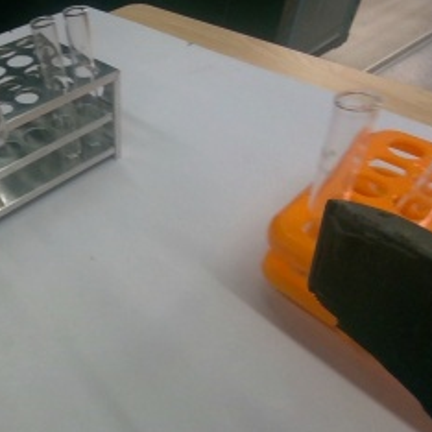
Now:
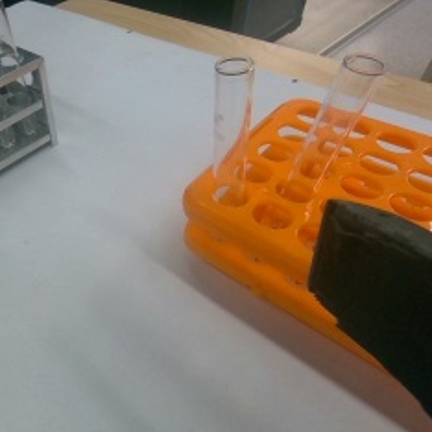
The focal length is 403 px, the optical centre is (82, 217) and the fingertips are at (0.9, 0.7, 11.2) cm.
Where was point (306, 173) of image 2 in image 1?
[404, 212]
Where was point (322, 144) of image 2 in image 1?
[425, 185]
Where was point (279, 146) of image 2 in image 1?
[370, 180]
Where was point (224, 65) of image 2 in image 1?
[344, 99]
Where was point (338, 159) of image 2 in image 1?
out of view
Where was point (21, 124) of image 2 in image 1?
[88, 136]
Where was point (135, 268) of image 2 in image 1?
[203, 294]
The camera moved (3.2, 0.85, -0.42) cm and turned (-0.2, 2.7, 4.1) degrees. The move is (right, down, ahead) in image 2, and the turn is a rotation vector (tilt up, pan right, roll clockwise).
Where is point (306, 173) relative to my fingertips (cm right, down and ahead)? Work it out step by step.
Match in image 1: (404, 212)
Lens distortion: small
Without the rotation = (404, 212) rotated by (0.2, -2.7, -4.1) degrees = (373, 189)
Parallax in x = 373 - 306 = 67 px
Pixels from centre = 373 - 82 = 291 px
Depth = (focal length * move right - pixels from centre * move ahead) / parallax = (403 * 3.2 - 291 * (-0.42)) / 67 = (1289.6 - (-122.22)) / 67 = 1411.82 / 67 = 21.1 cm
Right of the camera = (x - centre x) * depth / focal length = (306 - 82) * 21.1 / 403 = 11.7 cm
Down from the camera = (y - centre y) * depth / focal length = (173 - 217) * 21.1 / 403 = -2.3 cm
From the fingertips = (right, down, depth) - fingertips = (11.7, -2.3, 21.1) - (0.9, 0.7, 11.2) = (10.8, -3.0, 9.9) cm
Is that point where the fingertips would close? no
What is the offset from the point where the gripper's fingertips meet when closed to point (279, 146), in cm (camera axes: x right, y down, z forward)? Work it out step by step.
Match in image 1: (370, 180)
Lens distortion: small
Without the rotation = (370, 180) rotated by (0.2, -2.7, -4.1) degrees = (339, 161)
Parallax in x = 339 - 279 = 60 px
Pixels from centre = 339 - 82 = 257 px
Depth = (focal length * move right - pixels from centre * move ahead) / parallax = (403 * 3.2 - 257 * (-0.42)) / 60 = (1289.6 - (-107.94)) / 60 = 1397.54 / 60 = 23.3 cm
Right of the camera = (x - centre x) * depth / focal length = (279 - 82) * 23.3 / 403 = 11.4 cm
Down from the camera = (y - centre y) * depth / focal length = (146 - 217) * 23.3 / 403 = -4.1 cm
From the fingertips = (right, down, depth) - fingertips = (11.4, -4.1, 23.3) - (0.9, 0.7, 11.2) = (10.5, -4.8, 12.1) cm
Is that point where the fingertips would close? no
